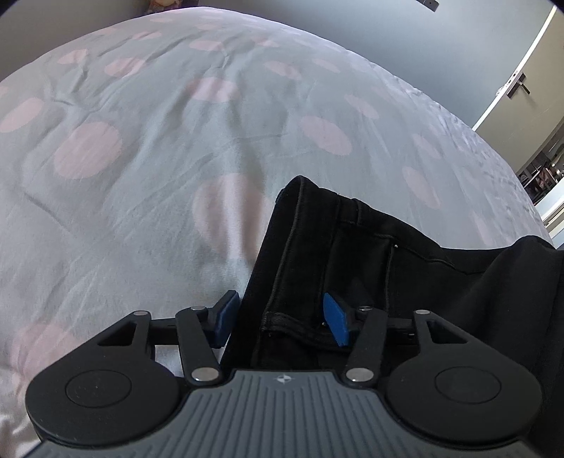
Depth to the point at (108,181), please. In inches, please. 6.2 inches
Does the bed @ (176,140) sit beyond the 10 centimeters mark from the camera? yes
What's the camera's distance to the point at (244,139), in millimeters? 236 millimeters
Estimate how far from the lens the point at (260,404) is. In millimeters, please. 50 millimeters
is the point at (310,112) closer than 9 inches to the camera no
